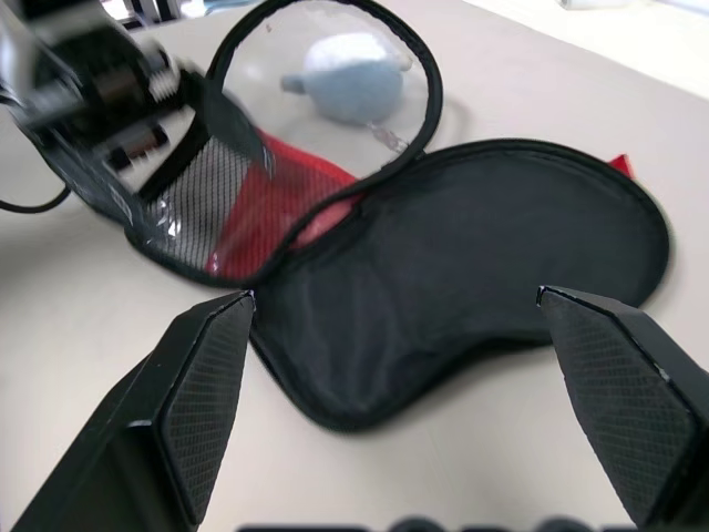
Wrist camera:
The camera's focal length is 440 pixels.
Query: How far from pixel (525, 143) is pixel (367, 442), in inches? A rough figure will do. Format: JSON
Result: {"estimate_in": 10}
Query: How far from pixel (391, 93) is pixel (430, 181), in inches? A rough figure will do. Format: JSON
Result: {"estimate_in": 4}
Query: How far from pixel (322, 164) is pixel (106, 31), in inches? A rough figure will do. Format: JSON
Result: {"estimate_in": 6}
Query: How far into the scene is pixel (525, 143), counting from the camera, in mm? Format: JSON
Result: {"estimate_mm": 337}
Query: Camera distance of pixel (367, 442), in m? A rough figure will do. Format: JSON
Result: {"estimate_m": 0.20}
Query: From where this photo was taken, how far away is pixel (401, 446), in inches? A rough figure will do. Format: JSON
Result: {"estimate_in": 8}
